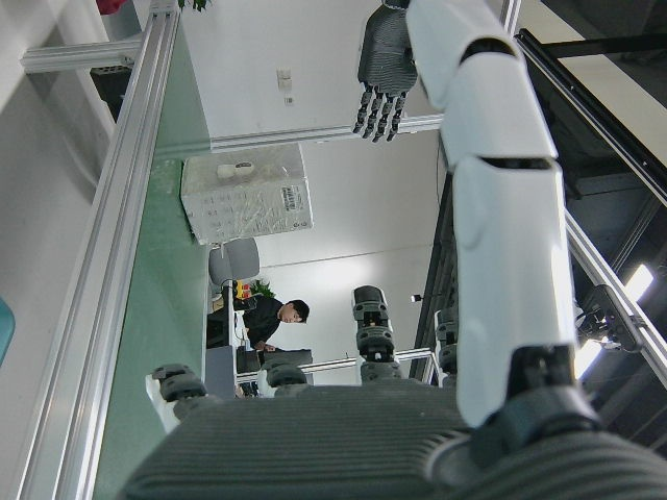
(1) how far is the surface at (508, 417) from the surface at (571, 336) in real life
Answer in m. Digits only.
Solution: 0.039
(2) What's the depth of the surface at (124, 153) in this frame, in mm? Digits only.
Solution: 615
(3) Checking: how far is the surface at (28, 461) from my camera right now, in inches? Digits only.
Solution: 13.9
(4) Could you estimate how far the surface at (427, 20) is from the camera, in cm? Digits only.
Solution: 26.8
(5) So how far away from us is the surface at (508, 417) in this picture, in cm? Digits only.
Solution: 16.4
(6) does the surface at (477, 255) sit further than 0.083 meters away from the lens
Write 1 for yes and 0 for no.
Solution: 1
